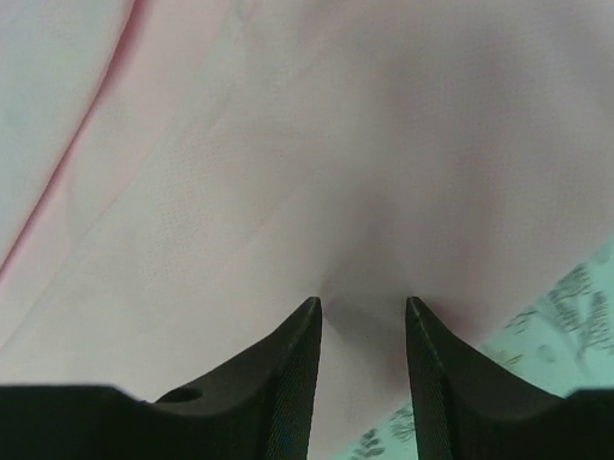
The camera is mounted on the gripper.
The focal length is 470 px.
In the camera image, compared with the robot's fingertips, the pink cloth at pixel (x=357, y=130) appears higher.
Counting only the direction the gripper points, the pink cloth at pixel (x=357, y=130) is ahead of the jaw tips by 33 mm.
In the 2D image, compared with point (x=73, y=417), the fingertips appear higher.
